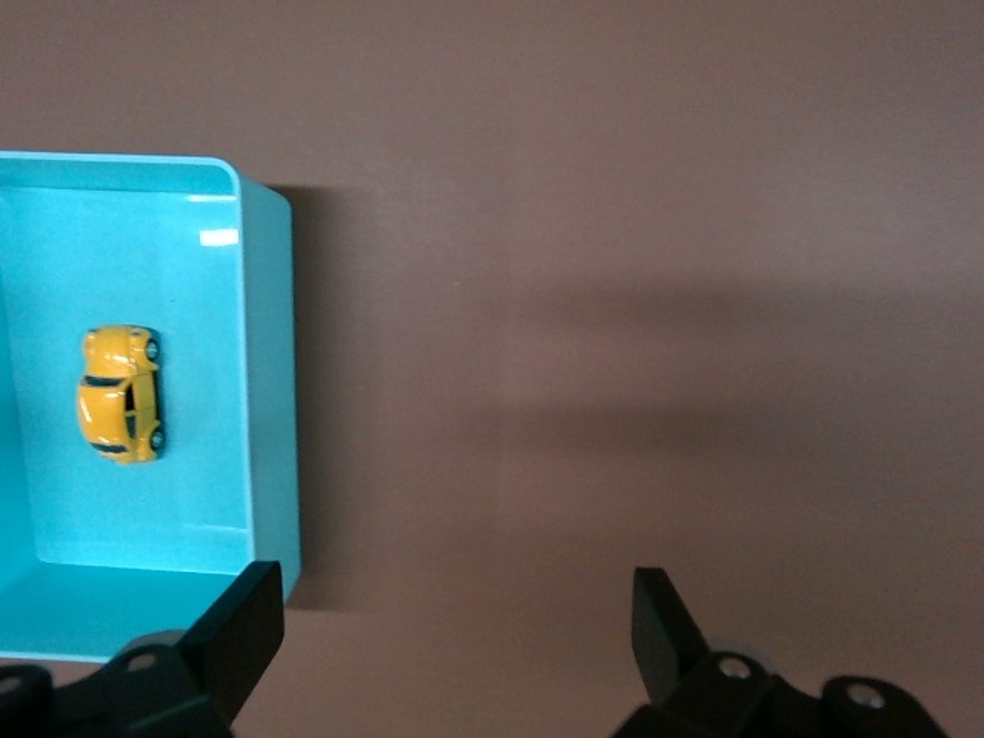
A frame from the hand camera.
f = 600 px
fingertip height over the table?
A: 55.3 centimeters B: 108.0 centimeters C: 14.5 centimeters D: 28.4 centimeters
D
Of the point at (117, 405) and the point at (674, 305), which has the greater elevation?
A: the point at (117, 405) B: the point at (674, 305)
A
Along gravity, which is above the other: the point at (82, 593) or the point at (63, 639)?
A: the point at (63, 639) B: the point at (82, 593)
A
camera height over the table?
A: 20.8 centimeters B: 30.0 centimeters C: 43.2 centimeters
C
